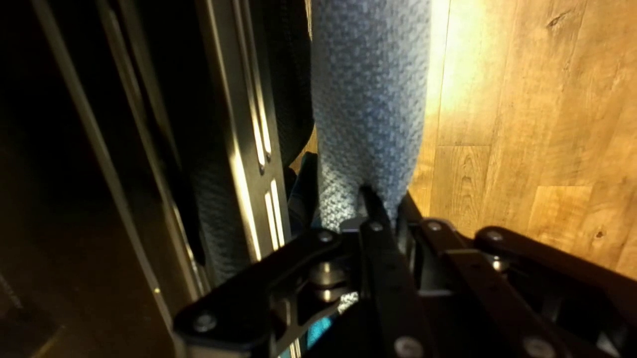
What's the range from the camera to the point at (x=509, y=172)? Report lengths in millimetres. Its depth is about 1079 mm.
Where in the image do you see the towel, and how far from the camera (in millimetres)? (x=371, y=89), 141 mm
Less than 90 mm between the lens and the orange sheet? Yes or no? I can't spot any orange sheet.
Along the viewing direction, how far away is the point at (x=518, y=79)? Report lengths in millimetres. Roughly 945 mm from the viewpoint.
